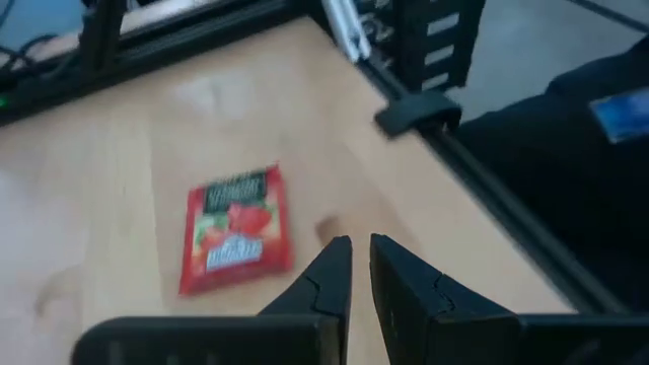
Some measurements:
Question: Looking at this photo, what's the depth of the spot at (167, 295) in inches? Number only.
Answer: 7.4

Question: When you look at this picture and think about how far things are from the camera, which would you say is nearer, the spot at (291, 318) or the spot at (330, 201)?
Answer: spot at (291, 318)

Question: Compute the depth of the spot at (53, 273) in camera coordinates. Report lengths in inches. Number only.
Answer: 8.3

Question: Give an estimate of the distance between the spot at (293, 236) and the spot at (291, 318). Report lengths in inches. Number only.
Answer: 6.4

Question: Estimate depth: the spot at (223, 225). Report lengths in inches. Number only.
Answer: 8.0

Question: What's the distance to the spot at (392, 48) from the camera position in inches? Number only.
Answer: 15.2

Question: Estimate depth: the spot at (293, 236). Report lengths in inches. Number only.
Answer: 7.7

